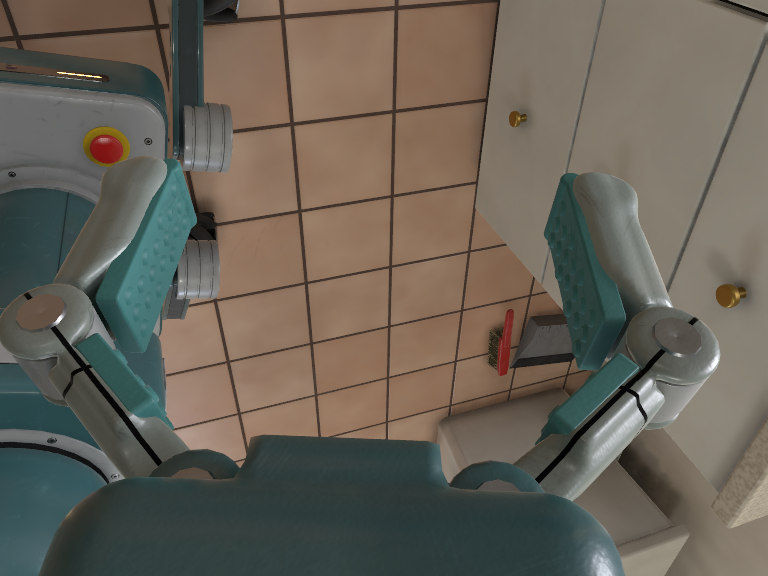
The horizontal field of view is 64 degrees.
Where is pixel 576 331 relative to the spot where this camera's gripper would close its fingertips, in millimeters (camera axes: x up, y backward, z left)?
(-26, 16, -35)

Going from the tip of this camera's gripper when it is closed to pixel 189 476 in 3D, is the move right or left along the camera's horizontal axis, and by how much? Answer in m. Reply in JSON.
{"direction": "left", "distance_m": 0.020}

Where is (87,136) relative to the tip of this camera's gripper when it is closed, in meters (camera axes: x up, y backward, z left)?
(0.146, -0.544, 0.320)

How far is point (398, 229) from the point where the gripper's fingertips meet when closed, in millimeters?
1351

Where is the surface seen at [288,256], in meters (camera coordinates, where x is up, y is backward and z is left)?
(0.073, -1.408, 0.221)

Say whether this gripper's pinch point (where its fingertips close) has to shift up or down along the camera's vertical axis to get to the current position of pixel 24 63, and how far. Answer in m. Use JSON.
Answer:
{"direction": "up", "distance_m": 0.225}

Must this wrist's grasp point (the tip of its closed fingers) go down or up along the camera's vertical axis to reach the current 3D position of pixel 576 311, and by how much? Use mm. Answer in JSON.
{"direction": "down", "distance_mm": 22}

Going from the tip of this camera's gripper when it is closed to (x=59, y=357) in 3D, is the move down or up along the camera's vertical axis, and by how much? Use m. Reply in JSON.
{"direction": "down", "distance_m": 0.028}

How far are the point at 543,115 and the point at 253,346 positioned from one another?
35.49 inches

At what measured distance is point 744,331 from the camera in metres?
0.717

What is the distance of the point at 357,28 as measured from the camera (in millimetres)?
1145

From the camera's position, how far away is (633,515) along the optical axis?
1.708 meters

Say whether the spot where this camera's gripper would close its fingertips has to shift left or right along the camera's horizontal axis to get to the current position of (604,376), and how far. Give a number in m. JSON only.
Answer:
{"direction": "right", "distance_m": 0.033}

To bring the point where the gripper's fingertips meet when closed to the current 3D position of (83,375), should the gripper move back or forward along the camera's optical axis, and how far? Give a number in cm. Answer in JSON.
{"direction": "back", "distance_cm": 3.6}

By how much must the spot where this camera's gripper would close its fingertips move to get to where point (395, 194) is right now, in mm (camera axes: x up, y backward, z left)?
(197, -1283, -29)

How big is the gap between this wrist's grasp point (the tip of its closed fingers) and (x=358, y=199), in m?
1.271

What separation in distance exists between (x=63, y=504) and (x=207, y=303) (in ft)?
3.454

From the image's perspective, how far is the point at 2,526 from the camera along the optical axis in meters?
0.358

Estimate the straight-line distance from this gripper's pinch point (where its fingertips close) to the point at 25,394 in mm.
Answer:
355

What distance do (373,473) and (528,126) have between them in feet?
3.595
